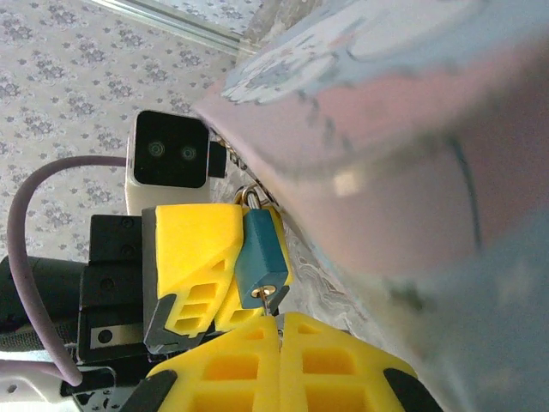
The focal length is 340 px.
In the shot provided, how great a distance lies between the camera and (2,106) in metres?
0.637

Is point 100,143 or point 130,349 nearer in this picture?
point 130,349

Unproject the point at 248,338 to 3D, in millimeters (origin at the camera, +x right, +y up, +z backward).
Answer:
(-6, -31, -77)

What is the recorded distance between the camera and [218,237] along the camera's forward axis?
11.3cm

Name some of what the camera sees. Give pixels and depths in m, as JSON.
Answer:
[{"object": "padlock", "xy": [260, 255], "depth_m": 0.105}, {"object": "key", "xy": [268, 299], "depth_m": 0.117}]

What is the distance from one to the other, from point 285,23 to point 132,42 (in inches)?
16.49

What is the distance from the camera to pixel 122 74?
0.721m

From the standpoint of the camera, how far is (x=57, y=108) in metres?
0.673

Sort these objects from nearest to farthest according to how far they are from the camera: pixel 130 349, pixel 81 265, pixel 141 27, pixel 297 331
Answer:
pixel 297 331 → pixel 130 349 → pixel 81 265 → pixel 141 27

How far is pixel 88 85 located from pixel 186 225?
0.729 m

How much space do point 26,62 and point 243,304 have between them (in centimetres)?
78.7

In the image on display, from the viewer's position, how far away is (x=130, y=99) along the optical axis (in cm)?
72.8

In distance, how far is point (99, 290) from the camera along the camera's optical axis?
0.156m

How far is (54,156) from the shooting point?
671mm

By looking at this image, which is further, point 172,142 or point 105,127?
point 105,127

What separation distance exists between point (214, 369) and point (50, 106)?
0.779 metres

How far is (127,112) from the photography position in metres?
0.724

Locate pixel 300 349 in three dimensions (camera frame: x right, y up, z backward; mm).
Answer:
(5, -31, -71)
